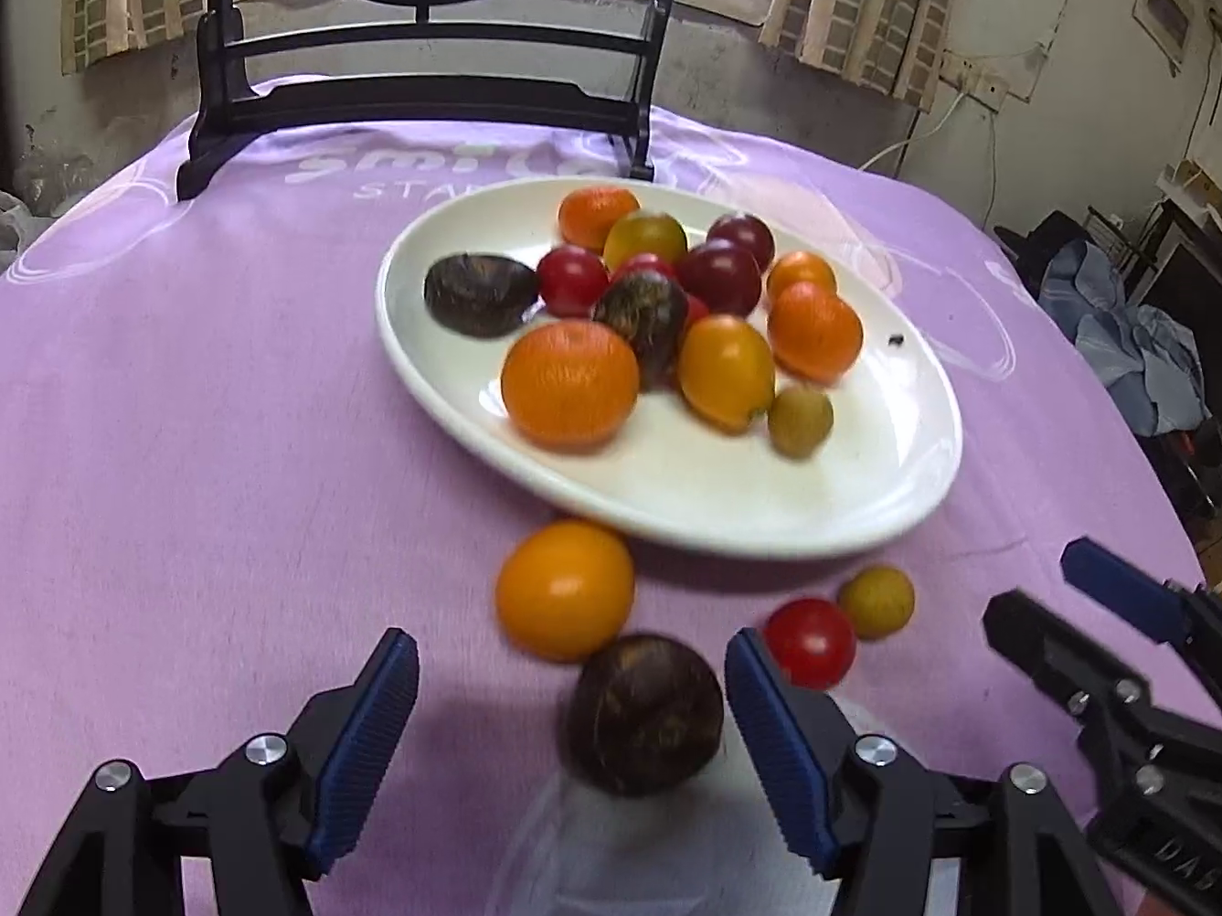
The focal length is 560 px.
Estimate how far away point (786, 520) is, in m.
0.186
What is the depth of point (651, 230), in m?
0.241
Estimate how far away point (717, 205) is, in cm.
29.4
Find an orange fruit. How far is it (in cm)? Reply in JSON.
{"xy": [569, 377], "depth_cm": 16.8}
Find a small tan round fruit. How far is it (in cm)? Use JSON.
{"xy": [798, 419], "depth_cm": 19.4}
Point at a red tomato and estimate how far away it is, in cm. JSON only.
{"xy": [808, 637], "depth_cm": 14.3}
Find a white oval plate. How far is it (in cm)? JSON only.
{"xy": [671, 480], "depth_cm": 18.9}
